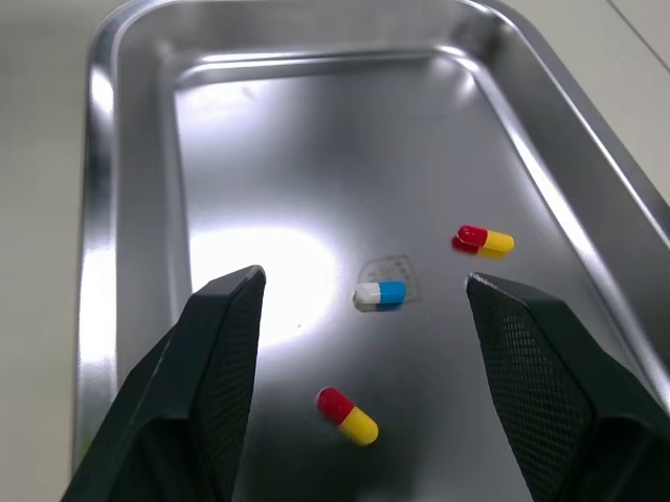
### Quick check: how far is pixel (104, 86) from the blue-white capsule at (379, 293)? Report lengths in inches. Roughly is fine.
Approximately 5 inches.

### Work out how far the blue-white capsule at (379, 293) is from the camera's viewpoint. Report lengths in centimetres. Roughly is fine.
Approximately 15 centimetres.

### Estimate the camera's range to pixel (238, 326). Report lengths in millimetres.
Approximately 77 millimetres.

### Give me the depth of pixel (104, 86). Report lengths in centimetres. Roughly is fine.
Approximately 16 centimetres.

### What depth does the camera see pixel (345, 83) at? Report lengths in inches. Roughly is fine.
Approximately 8 inches.

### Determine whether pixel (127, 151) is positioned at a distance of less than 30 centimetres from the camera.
Yes.

